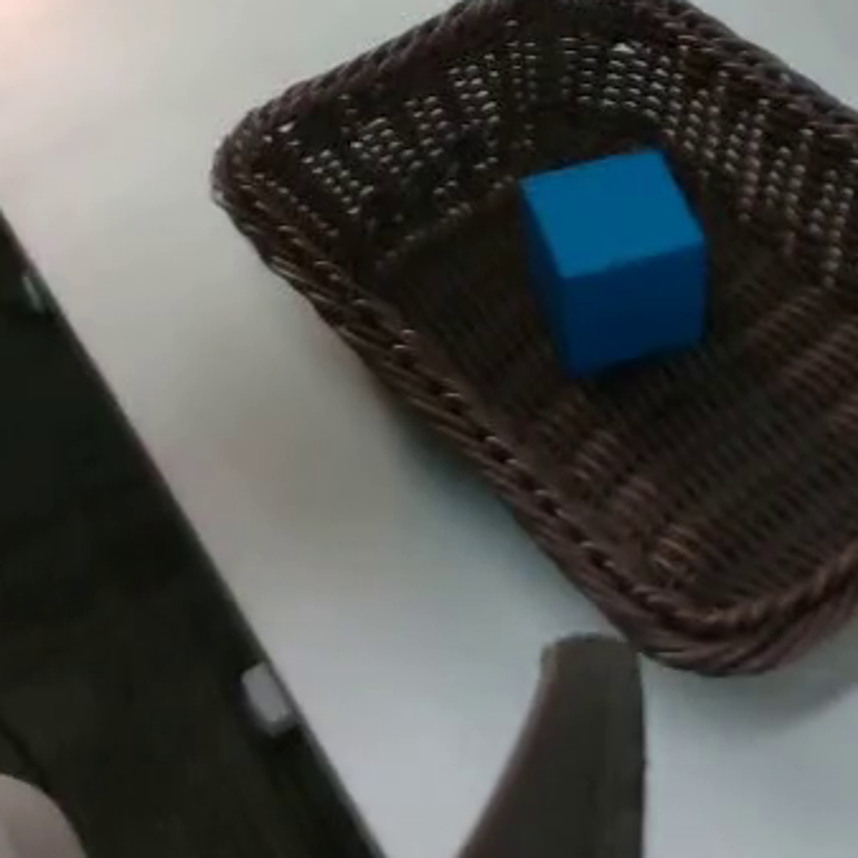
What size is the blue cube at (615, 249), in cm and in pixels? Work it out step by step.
Actual size ≈ 6.9 cm
Opposite edges: (591, 160), (644, 356)
Apparent size = √((644 - 591)² + (356 - 160)²) = 203 px
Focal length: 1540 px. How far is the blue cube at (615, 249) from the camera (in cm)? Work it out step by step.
Distance = focal length · actual size / apparent size = 1540 · 6.9 / 203 = 52.3 cm
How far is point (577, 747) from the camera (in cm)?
9.5
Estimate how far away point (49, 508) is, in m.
1.546
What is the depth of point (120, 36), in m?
0.711
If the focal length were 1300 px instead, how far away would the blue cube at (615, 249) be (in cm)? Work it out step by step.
Distance = focal length · actual size / apparent size = 1300 · 6.9 / 203 = 44.2 cm
